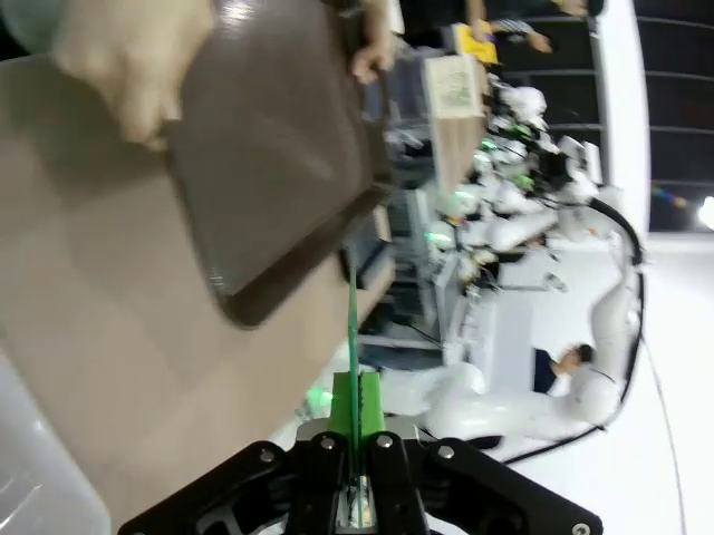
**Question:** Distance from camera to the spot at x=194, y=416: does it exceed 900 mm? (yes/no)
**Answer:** No

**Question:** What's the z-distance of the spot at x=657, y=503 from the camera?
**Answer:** 206.6 cm

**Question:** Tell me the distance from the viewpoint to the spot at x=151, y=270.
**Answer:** 41.1 cm

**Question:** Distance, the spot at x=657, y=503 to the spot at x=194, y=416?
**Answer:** 336.0 cm

